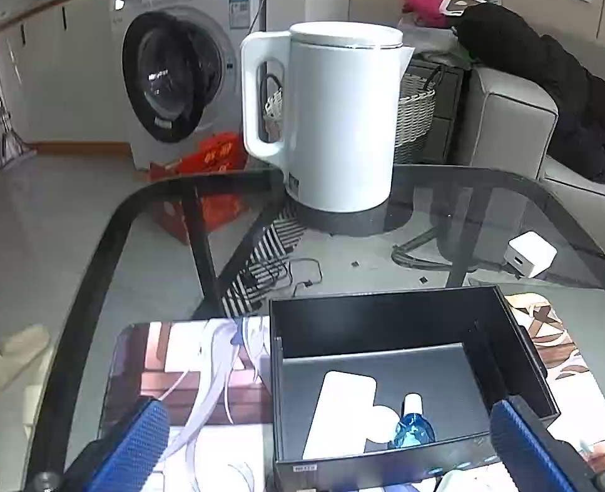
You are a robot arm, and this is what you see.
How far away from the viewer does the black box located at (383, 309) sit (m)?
0.272 metres
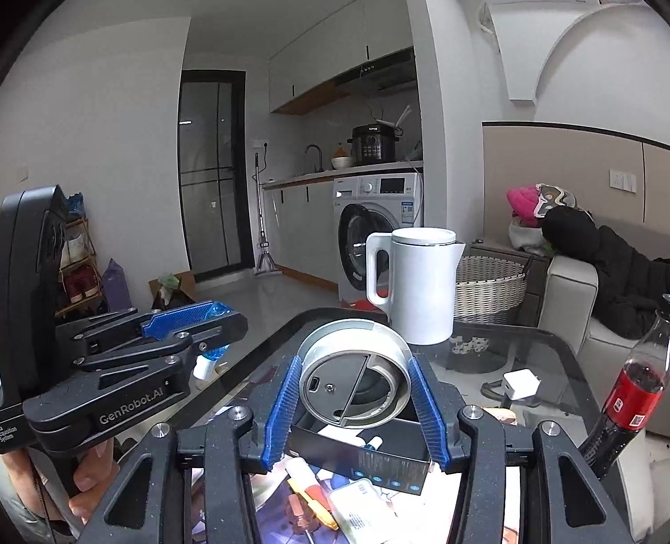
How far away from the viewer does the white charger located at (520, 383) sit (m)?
0.336 metres
